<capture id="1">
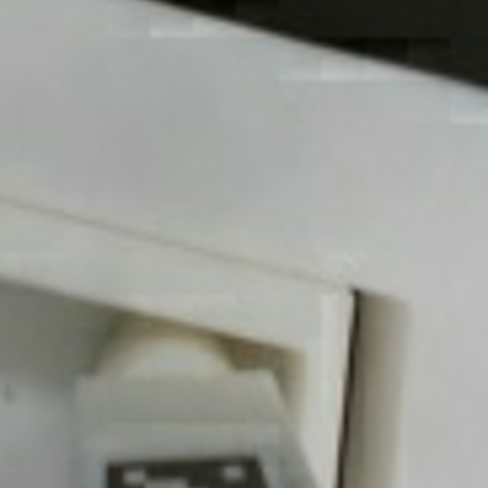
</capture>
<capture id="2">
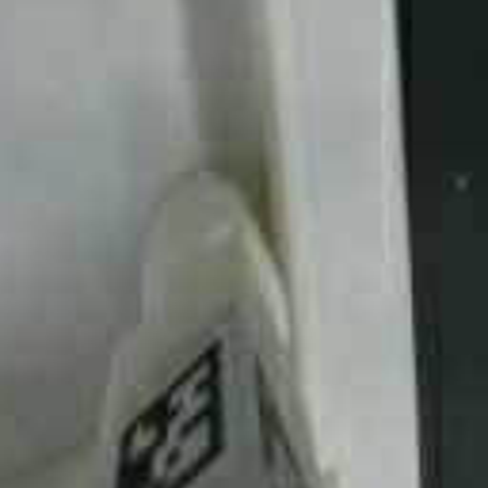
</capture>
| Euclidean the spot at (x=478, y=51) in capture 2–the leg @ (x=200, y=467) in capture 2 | 12 centimetres. |
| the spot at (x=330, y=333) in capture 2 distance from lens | 14 centimetres. |
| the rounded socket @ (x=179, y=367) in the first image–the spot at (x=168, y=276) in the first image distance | 1 centimetre. |
